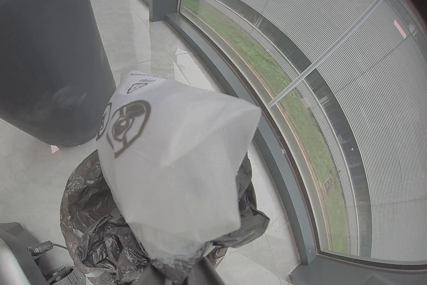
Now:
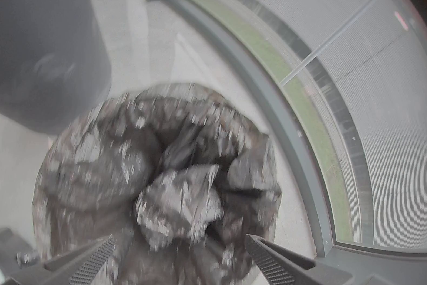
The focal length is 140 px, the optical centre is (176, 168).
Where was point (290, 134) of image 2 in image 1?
[273, 152]
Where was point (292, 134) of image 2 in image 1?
[276, 152]
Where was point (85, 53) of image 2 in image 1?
[95, 82]
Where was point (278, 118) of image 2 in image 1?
[263, 137]
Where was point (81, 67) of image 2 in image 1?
[92, 94]
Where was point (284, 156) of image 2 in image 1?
[269, 171]
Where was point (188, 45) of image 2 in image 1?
[186, 67]
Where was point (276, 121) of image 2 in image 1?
[261, 140]
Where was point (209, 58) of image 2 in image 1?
[204, 81]
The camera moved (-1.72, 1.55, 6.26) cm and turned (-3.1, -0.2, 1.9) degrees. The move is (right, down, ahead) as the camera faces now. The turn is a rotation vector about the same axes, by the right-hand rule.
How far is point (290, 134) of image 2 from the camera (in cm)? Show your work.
Same point in image 1: (273, 152)
Lens distortion: too large to triangulate
Depth ~ 35.2 cm
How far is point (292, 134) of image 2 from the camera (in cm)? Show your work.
Same point in image 1: (276, 152)
Lens distortion: too large to triangulate
Depth ~ 35.3 cm
